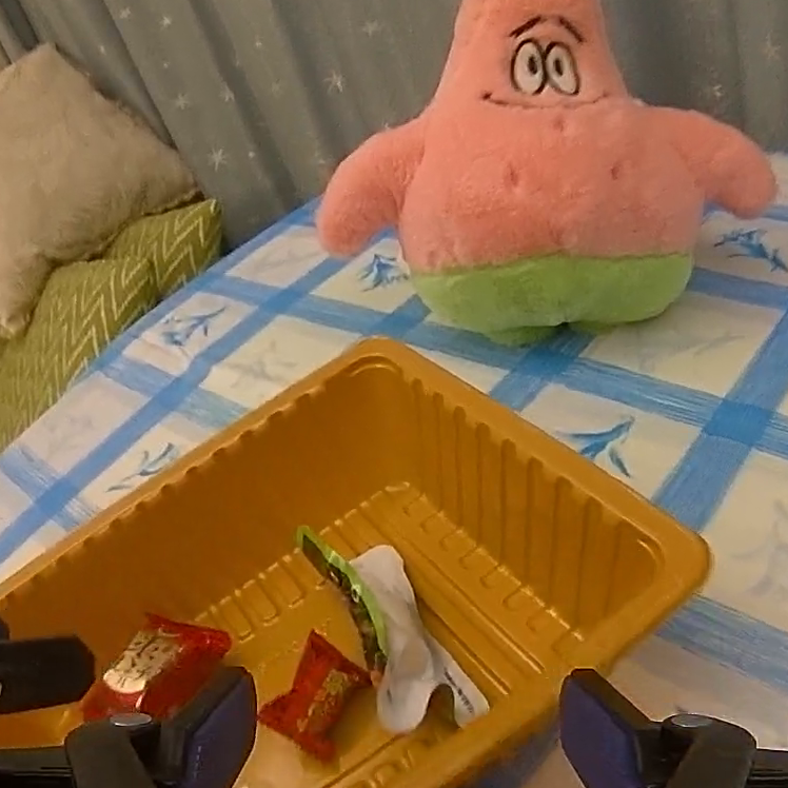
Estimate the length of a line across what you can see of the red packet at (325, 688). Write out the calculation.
True span ~ 3.9 cm
Edge pixels: (292, 740), (346, 657)
Span in pixels = sqrt((346 - 292)**2 + (740 - 657)**2) = 99 px
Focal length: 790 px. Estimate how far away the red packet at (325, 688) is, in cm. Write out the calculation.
Depth = focal length * true span / span in pixels = 790 * 3.9 / 99 = 31.1 cm
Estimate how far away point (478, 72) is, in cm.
36.5
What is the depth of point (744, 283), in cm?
43.4
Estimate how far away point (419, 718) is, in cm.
27.0
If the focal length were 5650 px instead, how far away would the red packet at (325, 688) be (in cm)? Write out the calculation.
Depth = focal length * true span / span in pixels = 5650 * 3.9 / 99 = 222.6 cm
